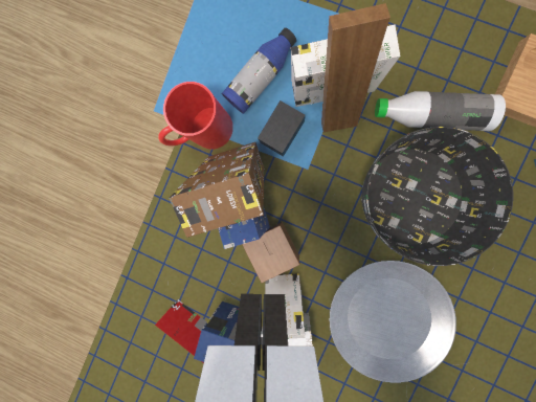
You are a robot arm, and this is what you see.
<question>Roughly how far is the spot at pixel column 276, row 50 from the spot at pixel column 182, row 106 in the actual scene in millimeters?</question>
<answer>178 mm</answer>
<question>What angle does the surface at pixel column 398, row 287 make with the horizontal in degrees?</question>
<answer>0 deg</answer>
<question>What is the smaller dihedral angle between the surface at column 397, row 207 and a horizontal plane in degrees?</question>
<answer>0 deg</answer>
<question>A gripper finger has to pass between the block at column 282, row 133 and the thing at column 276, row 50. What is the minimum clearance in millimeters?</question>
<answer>39 mm</answer>
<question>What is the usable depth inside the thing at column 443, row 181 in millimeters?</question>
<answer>94 mm</answer>
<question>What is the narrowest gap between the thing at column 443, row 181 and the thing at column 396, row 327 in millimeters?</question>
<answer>24 mm</answer>
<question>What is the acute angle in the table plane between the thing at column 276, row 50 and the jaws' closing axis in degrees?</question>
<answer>49 deg</answer>
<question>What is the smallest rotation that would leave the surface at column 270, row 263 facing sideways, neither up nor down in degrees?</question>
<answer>90 deg</answer>
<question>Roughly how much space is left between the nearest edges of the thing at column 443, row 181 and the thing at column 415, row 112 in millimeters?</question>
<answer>24 mm</answer>
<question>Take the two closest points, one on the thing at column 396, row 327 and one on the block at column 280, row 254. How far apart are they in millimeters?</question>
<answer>85 mm</answer>
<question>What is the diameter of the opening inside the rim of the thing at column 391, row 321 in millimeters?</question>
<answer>203 mm</answer>
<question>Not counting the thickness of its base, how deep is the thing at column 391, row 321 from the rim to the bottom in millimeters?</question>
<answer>13 mm</answer>
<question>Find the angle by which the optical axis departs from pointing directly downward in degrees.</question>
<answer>5 deg</answer>
